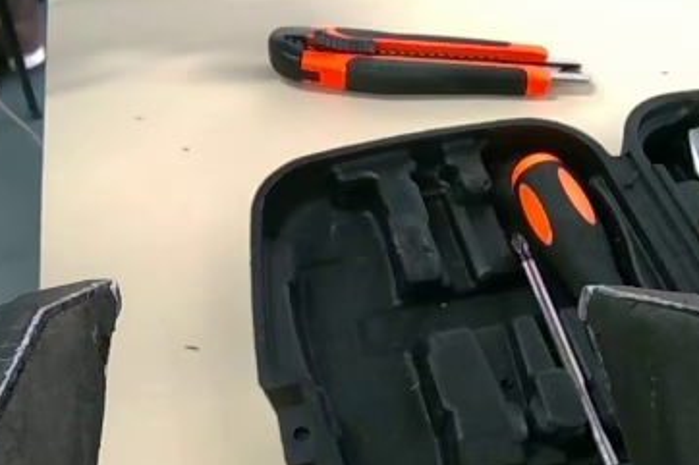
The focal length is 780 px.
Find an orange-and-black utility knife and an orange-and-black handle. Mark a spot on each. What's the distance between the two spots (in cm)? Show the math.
Orange-and-black utility knife: at (331, 56), depth ≈ 36.6 cm
Orange-and-black handle: at (562, 224), depth ≈ 27.5 cm
Difference across the image ≈ 11.7 cm
Depth difference = 36.6 − 27.5 = 9.1 cm
Total distance = √(difference across the image² + depth difference²) = √(11.7² + 9.1²) = 14.8 cm
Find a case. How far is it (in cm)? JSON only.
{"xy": [419, 392], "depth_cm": 25.5}
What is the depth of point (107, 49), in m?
0.41
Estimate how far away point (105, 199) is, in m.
0.34
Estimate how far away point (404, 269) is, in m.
0.28
